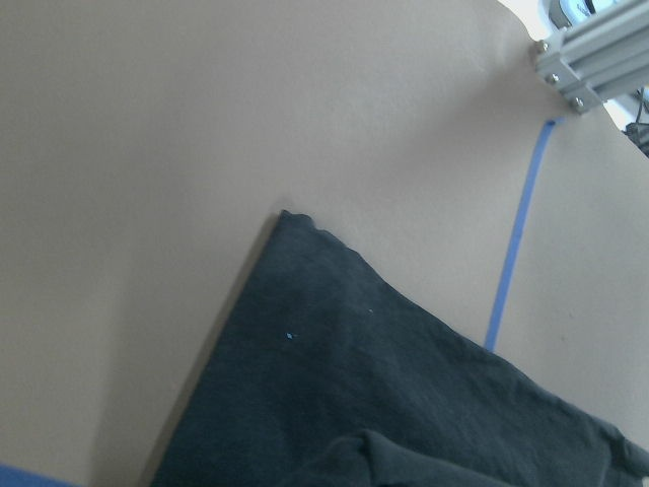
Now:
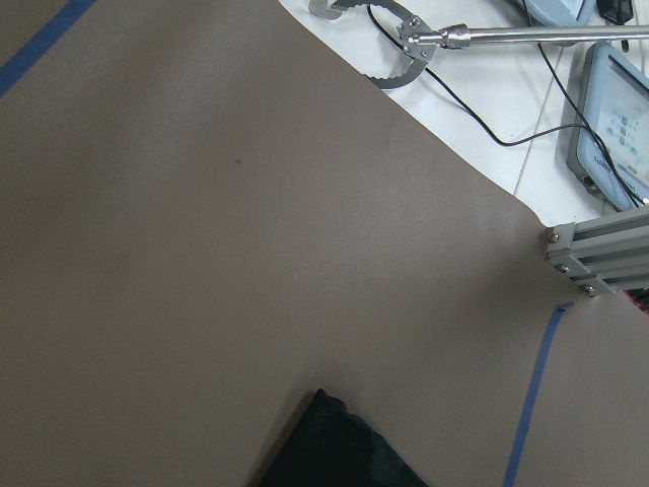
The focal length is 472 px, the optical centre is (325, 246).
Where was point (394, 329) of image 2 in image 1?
[387, 123]
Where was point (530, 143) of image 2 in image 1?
out of view
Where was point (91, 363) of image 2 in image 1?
[72, 121]
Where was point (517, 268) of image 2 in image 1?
[507, 78]
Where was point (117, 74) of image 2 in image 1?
out of view
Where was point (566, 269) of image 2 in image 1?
[555, 78]
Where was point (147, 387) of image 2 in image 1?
[135, 151]
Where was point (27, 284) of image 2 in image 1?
out of view
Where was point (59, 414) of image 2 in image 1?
[42, 168]
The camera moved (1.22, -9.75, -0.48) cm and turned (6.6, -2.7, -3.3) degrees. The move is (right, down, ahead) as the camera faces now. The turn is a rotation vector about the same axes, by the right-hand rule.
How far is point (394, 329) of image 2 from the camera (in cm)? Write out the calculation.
In image 1: (387, 123)
Lens distortion: small
Corrected for the turn = (387, 123) rotated by (-6.6, 2.7, 3.3) degrees = (413, 183)
Shift in y = 183 - 329 = -146 px
Pixels from centre = 183 - 246 = -63 px
Depth = (focal length * move down - pixels from centre * move ahead) / shift = (472 * (-9.75) - (-63) * (-0.48)) / (-146) = (-4602 - 30.24) / (-146) = -4632.24 / (-146) = 31.7 cm
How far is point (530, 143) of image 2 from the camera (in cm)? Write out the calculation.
In image 1: out of view, so can't triangulate
Depth by eye: about 57.7 cm
